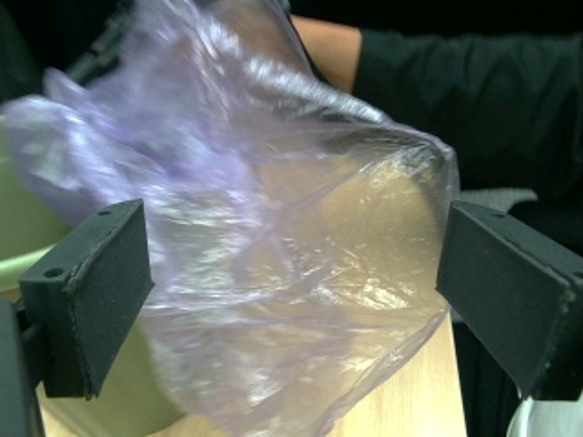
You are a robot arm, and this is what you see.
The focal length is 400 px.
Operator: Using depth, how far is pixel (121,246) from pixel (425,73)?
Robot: 13.7 inches
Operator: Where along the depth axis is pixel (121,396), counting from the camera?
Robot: 9.8 inches
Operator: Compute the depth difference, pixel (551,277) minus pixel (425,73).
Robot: -11.5 inches
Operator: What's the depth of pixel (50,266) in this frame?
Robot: 2.7 inches
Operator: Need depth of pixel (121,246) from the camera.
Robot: 3.3 inches
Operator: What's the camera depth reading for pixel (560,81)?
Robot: 13.9 inches
